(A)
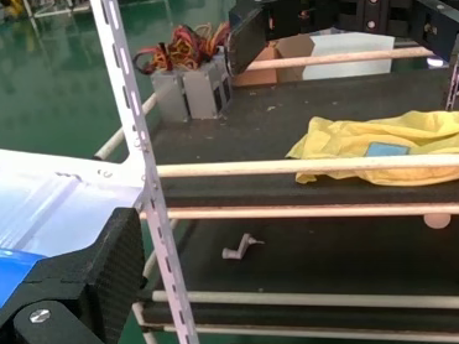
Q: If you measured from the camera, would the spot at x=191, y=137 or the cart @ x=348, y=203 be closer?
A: the cart @ x=348, y=203
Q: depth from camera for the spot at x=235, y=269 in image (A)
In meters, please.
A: about 1.50 m
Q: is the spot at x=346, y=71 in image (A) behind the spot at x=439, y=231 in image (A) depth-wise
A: yes
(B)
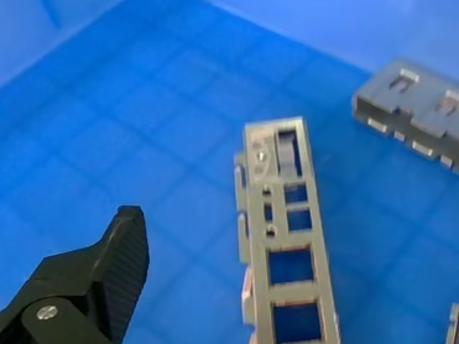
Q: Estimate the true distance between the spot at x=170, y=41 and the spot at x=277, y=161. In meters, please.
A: about 0.13 m
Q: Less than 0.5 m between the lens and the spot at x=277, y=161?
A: yes
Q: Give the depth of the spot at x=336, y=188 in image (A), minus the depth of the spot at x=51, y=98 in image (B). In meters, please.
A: 0.85 m
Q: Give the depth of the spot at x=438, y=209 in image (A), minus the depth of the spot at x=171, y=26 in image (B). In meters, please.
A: 0.77 m
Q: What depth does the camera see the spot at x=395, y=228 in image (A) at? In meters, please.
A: about 1.56 m
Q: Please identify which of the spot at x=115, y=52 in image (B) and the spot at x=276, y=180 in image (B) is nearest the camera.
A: the spot at x=276, y=180 in image (B)
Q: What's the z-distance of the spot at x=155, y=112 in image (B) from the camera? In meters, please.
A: about 0.28 m
